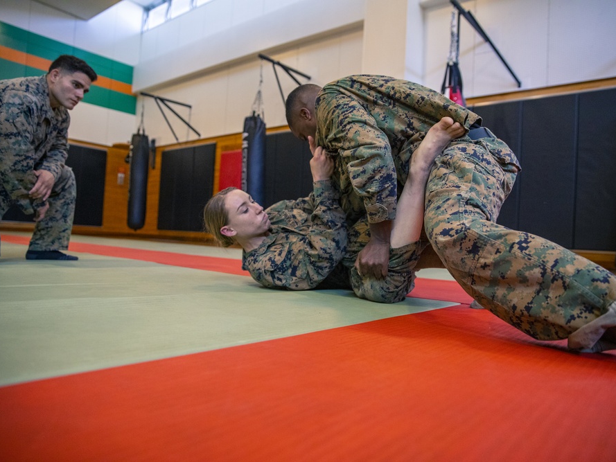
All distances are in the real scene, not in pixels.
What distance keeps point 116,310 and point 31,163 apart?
1.81 meters

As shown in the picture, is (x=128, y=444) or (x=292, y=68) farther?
(x=292, y=68)

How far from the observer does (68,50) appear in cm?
943

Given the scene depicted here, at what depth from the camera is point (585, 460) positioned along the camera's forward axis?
0.55 meters

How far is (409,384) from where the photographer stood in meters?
0.83

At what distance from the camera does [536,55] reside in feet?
15.8

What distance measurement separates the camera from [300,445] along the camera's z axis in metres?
0.57

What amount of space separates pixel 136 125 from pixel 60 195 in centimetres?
803

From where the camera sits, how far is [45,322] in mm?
1237

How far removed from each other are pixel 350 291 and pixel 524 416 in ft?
4.99

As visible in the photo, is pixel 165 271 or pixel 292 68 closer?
pixel 165 271

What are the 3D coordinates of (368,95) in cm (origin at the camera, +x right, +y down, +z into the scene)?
(24, -54, 171)

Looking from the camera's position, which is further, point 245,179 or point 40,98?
point 245,179

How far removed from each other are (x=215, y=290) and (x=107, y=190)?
8.74 m

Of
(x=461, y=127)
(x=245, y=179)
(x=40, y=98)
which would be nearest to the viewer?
(x=461, y=127)

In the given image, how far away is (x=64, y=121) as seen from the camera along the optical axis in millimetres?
3116

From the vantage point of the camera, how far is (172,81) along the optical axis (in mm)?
9337

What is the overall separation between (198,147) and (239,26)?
7.75ft

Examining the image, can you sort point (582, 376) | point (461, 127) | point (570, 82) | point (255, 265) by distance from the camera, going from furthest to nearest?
point (570, 82) > point (255, 265) > point (461, 127) > point (582, 376)

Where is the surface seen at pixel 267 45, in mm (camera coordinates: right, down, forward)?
(-684, -3173, 7358)

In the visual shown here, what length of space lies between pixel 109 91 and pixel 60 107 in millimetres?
7931

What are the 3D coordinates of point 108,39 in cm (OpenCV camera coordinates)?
(-463, -444, 1009)

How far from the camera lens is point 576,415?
69 cm
